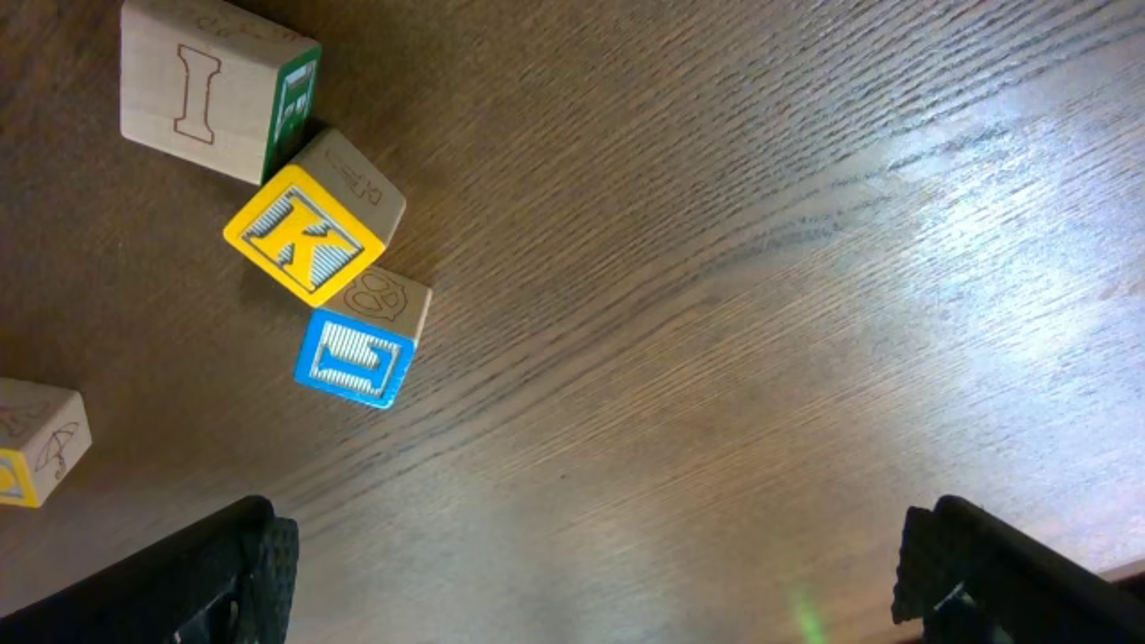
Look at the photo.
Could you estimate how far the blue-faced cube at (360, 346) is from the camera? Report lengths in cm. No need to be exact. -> 17 cm from the camera.
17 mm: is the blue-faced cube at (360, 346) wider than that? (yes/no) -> Yes.
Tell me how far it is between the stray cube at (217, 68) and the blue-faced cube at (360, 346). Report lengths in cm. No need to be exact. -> Estimated: 8 cm.
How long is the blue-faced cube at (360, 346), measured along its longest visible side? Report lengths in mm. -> It's 41 mm long.
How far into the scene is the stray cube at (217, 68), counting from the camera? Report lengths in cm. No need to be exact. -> The depth is 12 cm.
